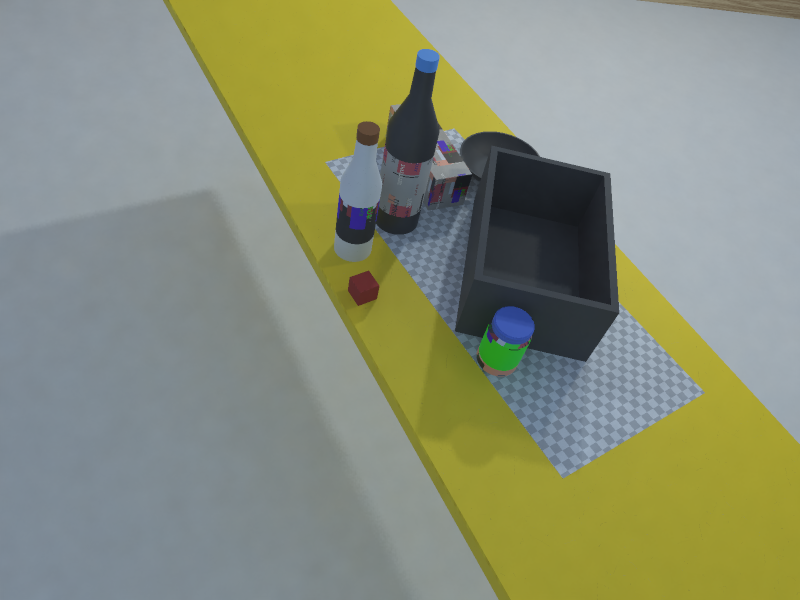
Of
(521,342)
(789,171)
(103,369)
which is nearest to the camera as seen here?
(521,342)

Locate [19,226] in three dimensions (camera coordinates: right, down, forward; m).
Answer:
(-1.024, -0.198, 1.717)

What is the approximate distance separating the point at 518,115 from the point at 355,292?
1.70 m

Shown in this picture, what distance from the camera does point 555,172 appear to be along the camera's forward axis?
105.0 centimetres

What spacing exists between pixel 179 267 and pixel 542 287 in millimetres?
1072

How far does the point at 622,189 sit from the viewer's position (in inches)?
87.18

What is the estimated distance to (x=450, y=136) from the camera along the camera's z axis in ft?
4.08

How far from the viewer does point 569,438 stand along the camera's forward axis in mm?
861

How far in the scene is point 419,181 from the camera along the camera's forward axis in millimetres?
972

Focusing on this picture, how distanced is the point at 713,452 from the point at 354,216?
0.60m

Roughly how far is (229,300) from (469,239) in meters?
0.84

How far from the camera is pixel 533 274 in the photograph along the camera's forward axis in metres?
1.04

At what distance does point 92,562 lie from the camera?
4.040 feet

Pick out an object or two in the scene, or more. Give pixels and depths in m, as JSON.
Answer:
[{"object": "jar", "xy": [505, 341], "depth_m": 0.842}, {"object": "block", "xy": [363, 288], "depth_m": 0.928}]

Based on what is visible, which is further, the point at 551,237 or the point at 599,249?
the point at 551,237

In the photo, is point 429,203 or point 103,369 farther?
point 103,369

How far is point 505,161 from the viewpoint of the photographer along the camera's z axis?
1.05 metres

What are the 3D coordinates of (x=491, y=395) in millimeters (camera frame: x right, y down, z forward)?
(127, 133, 885)
